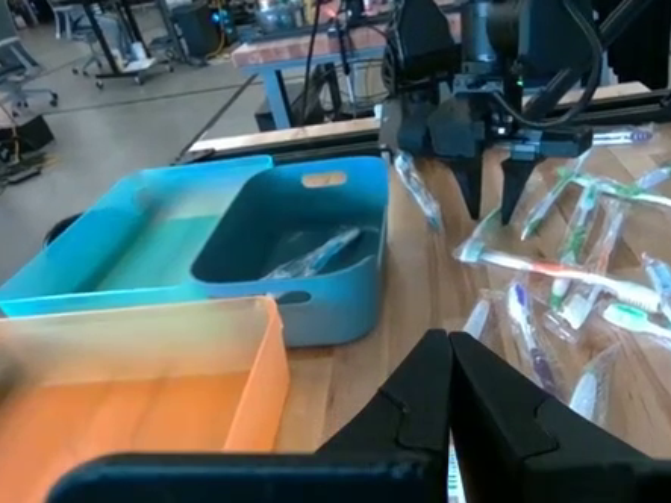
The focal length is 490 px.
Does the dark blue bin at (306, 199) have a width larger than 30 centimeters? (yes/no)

No.

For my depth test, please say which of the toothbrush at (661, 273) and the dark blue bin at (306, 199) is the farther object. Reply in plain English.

That's the dark blue bin.

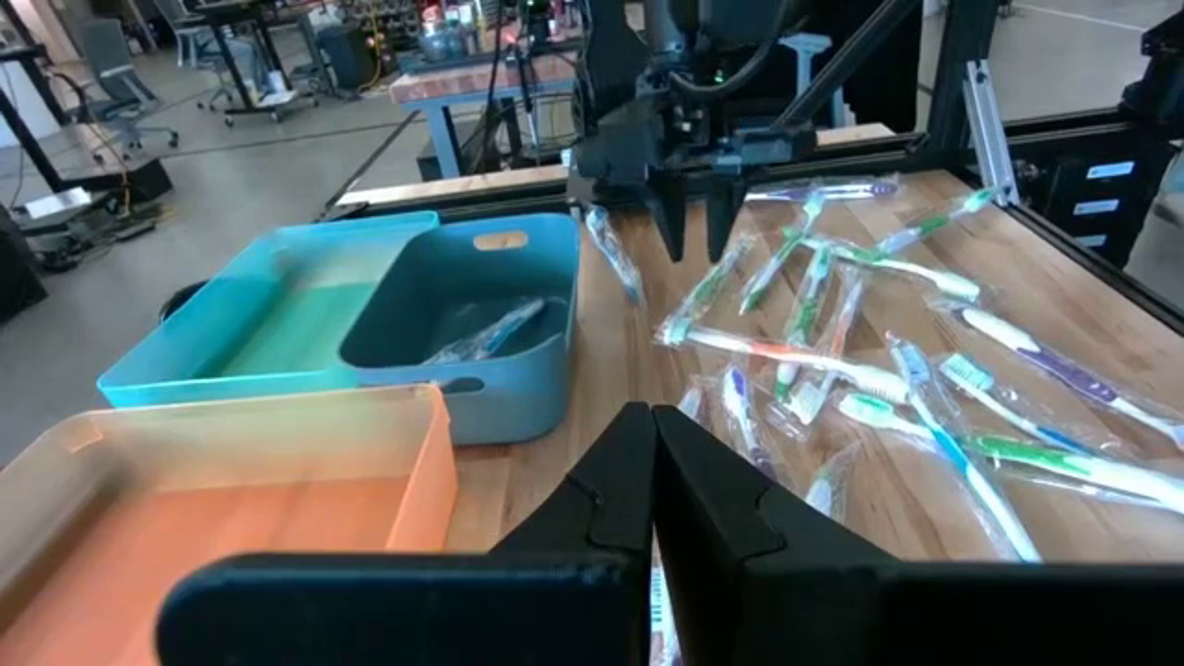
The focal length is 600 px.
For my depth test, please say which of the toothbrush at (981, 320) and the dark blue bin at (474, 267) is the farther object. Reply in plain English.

That's the dark blue bin.

